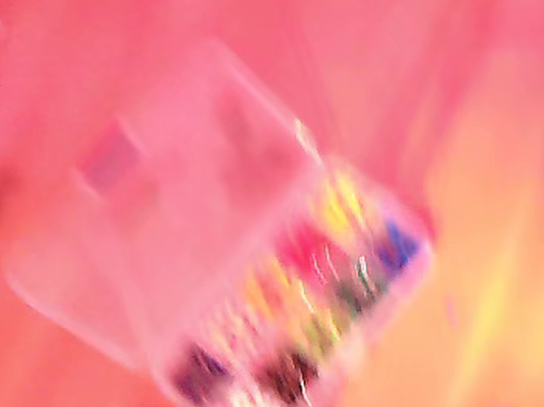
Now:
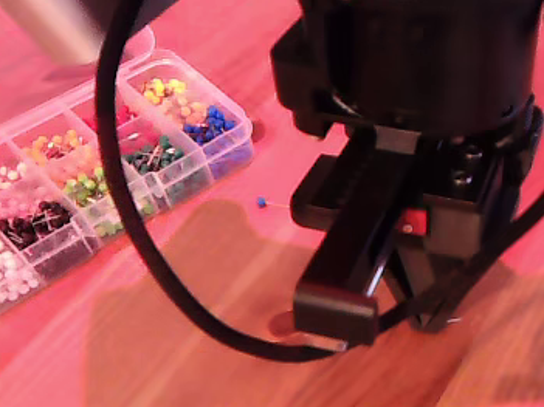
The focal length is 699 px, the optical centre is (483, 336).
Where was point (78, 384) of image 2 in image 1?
out of view
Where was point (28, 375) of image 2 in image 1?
out of view
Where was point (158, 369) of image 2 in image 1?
out of view
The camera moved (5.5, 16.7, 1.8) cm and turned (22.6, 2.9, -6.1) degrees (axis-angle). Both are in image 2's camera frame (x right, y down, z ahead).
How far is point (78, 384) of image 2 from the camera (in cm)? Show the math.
Same point in image 1: out of view, so can't triangulate
Estimated depth ≈ 24.2 cm
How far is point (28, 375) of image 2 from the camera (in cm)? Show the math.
Same point in image 1: out of view, so can't triangulate
Estimated depth ≈ 24.2 cm
